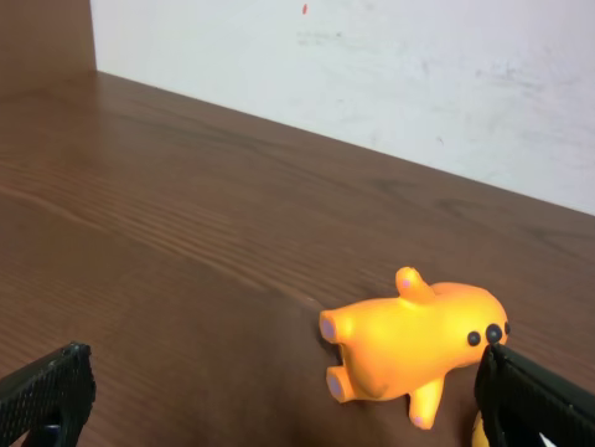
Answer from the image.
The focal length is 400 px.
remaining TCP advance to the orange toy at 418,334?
0.12 m
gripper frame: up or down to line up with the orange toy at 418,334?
Down
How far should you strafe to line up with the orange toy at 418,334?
Right: 0.09 m
